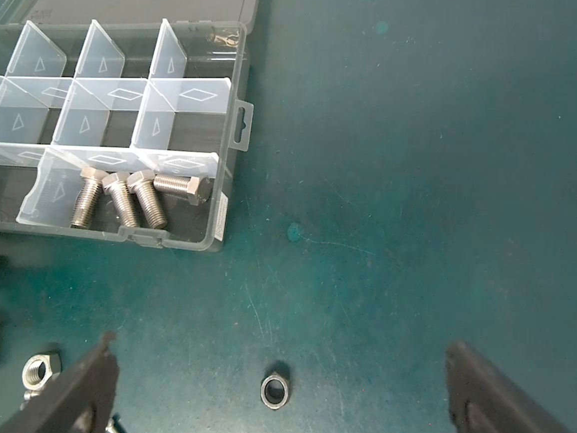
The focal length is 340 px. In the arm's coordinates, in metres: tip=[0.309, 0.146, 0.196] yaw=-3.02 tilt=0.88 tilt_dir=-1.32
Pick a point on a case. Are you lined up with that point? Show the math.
Case: at (235, 88)
Going straight down, the gripper lands at: (311, 335)
Offset right in the picture ≈ -0.055 m
Offset up in the picture ≈ 0.187 m
Picture right, in the arm's axes = (cos(yaw), sin(yaw)) = (cos(-3.02), sin(-3.02)) = (-0.993, -0.121)
Picture up, in the arm's axes = (-sin(yaw), cos(yaw)) = (0.121, -0.993)
Move = offset right × picture right + offset up × picture up = -0.055 × (-0.993, -0.121) + 0.187 × (0.121, -0.993) = (0.077, -0.179) m
Target = tip + move = (0.309, 0.146) + (0.077, -0.179) = (0.386, -0.033) m
Length of the move = √(0.077² + (-0.179)²) = 0.195 m
Lined up (within 0.02 m)? 0.195 ≥ 0.02, so no
